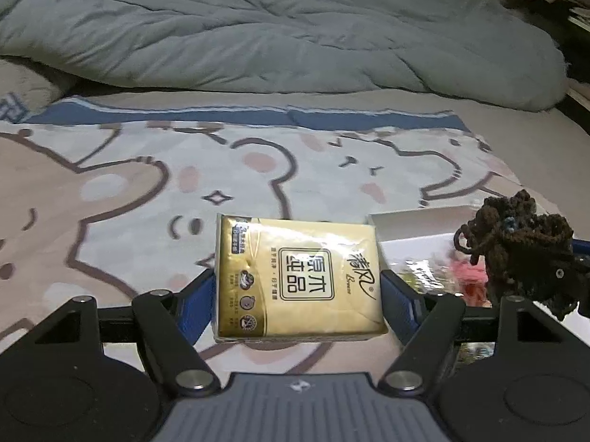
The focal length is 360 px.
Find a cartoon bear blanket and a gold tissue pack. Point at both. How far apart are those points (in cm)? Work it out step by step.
Cartoon bear blanket: pixel (44, 214), depth ≈ 35.8 cm
Gold tissue pack: pixel (290, 278), depth ≈ 13.4 cm
Offset in the image plane ≈ 31.3 cm
Depth offset = 35.8 − 13.4 = 22.4 cm
Straight-line distance = √(offset in the image plane² + depth offset²) = √(31.3² + 22.4²) = 38.5 cm
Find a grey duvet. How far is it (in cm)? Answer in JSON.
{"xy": [119, 13], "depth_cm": 58.3}
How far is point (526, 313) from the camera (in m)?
0.078
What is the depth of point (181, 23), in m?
0.644
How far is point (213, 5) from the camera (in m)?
0.759
